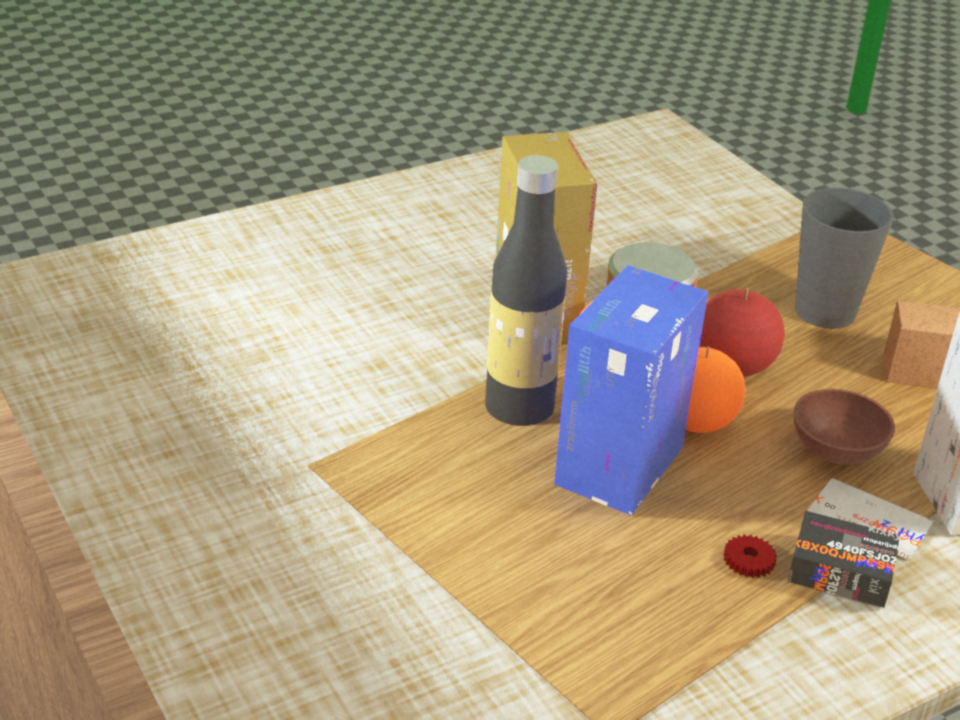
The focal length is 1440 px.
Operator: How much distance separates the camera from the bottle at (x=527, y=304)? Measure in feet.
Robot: 3.7
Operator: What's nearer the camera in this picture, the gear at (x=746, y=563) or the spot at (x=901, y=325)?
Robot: gear at (x=746, y=563)
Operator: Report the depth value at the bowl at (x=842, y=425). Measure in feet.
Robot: 4.0
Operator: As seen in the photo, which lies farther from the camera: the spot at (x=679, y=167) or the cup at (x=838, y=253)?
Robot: spot at (x=679, y=167)
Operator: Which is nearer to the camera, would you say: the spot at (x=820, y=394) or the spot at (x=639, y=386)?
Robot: spot at (x=639, y=386)
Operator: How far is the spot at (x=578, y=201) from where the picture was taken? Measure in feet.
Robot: 4.0
